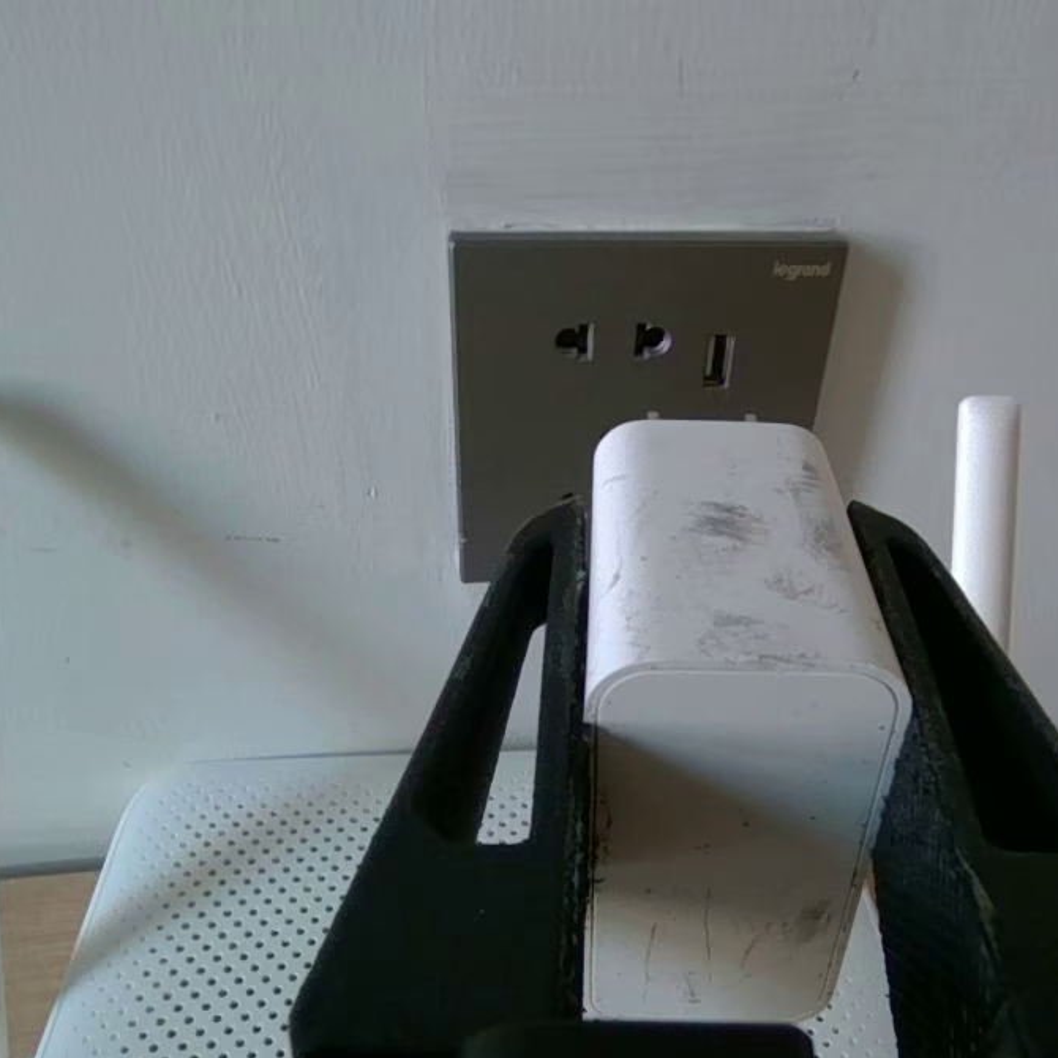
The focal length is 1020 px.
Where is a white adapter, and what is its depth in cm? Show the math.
Position in the image: (747, 705)
Endpoints: (589, 720), (907, 720)
Span in pixels = 907 - 589 = 318 px
Actual span ≈ 3.0 cm
Depth = focal length × actual span / span in pixels = 1020 × 3.0 / 318 = 9.6 cm
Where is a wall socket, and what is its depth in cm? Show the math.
Position in the image: (615, 326)
Endpoints: (455, 406), (817, 406)
Span in pixels = 817 - 455 = 362 px
Actual span ≈ 8.5 cm
Depth = focal length × actual span / span in pixels = 1020 × 8.5 / 362 = 24.0 cm
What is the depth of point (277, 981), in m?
0.25
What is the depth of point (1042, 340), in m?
0.25
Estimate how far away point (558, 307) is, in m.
0.22
